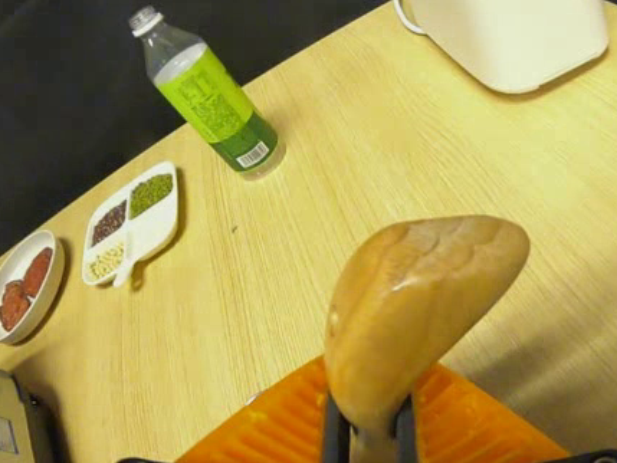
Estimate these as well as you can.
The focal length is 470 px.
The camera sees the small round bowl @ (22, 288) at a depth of 57 cm.
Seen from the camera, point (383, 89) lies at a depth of 44 cm.
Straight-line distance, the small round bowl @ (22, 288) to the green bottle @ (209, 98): 45 cm.
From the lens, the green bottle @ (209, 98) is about 38 cm away.
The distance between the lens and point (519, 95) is 33 cm.
